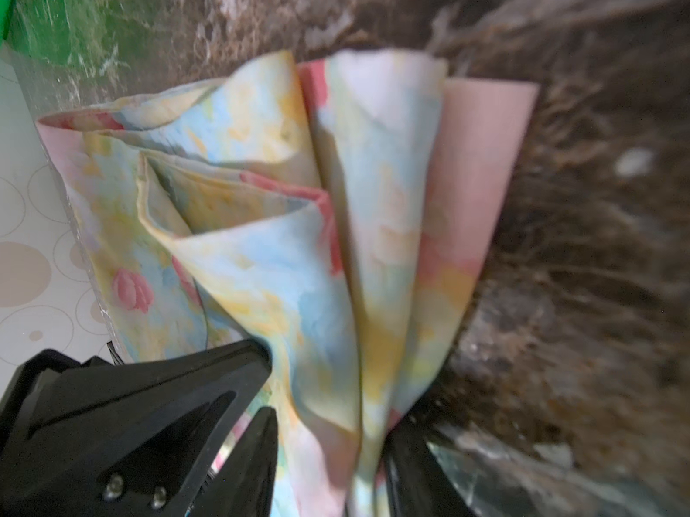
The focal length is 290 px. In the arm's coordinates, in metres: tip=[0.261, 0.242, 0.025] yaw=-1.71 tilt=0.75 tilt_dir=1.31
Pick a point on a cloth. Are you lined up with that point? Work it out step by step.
Cloth: pixel (353, 260)
Where the gripper would land if lowered vertically: (329, 420)
Gap right in the picture ≈ 0.008 m
Gap up in the picture ≈ 0.055 m
Picture right, in the arm's axes = (cos(yaw), sin(yaw)) = (cos(-1.71), sin(-1.71)) = (-0.139, -0.990)
Picture up, in the arm's axes = (-sin(yaw), cos(yaw)) = (0.990, -0.139)
Move = gap right × picture right + gap up × picture up = 0.008 × (-0.139, -0.990) + 0.055 × (0.990, -0.139) = (0.053, -0.016) m
Goal = tip + move = (0.261, 0.242) + (0.053, -0.016) = (0.314, 0.226) m
Distance to move = √(0.053² + (-0.016)²) = 0.055 m
Lined up (within 0.02 m)? 0.055 ≥ 0.02, so no
